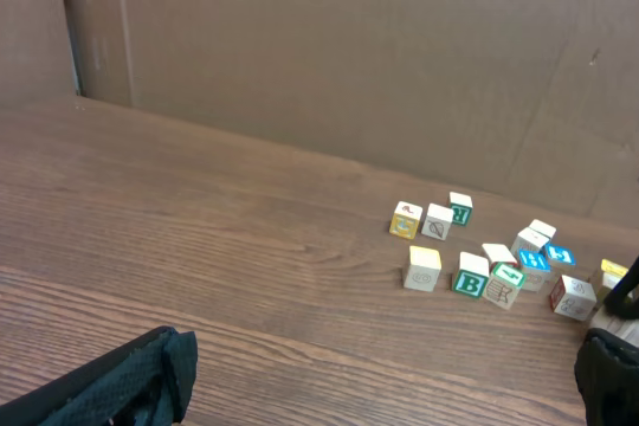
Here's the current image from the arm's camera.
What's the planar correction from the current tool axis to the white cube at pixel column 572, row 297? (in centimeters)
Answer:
right by 19.9, down by 17.0
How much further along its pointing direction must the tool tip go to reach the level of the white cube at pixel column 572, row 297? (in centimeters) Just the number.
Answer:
23.5
